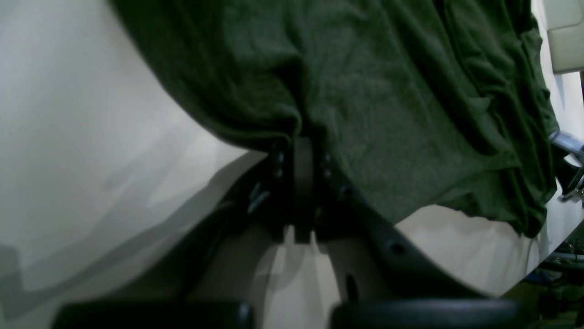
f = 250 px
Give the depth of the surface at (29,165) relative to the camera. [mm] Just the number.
76
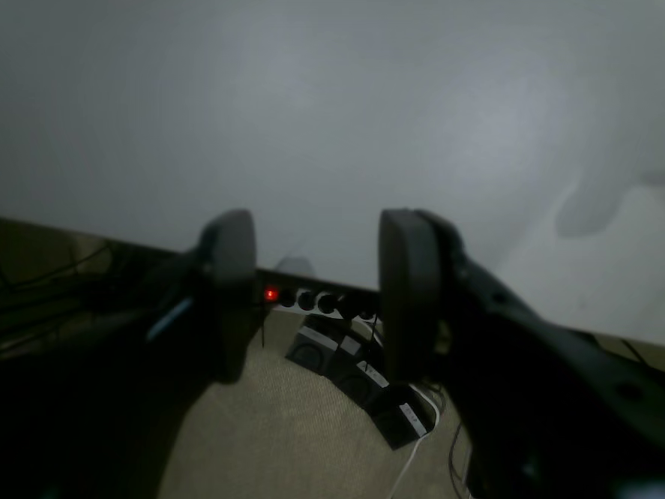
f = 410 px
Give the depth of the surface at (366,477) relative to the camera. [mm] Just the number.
942
